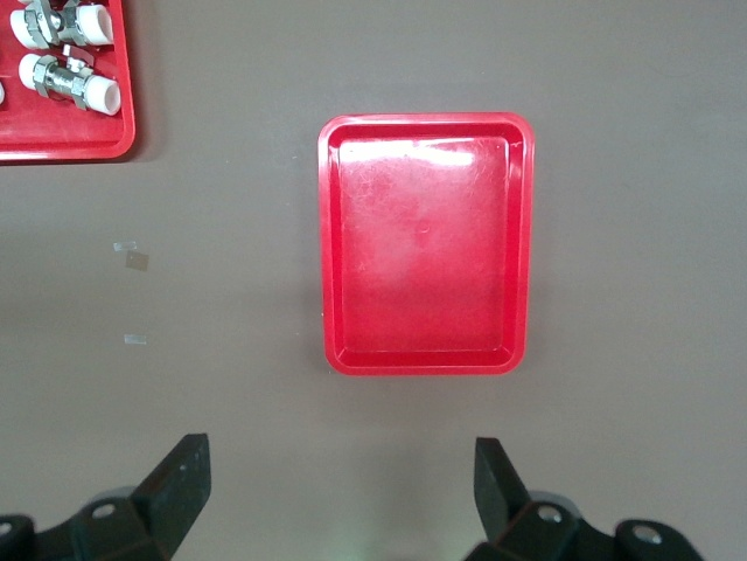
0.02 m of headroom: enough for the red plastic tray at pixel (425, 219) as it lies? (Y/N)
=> N
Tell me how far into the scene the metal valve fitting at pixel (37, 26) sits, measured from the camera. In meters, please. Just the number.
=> 0.513
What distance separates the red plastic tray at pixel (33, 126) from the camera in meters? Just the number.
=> 0.578
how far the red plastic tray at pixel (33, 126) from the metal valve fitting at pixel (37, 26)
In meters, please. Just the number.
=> 0.126
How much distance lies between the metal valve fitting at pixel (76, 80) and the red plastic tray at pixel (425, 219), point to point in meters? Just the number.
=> 0.450
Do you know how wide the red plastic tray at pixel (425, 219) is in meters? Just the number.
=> 0.261
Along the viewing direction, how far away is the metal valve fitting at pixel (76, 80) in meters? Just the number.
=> 0.527
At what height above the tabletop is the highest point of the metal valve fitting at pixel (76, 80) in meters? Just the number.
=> 0.048
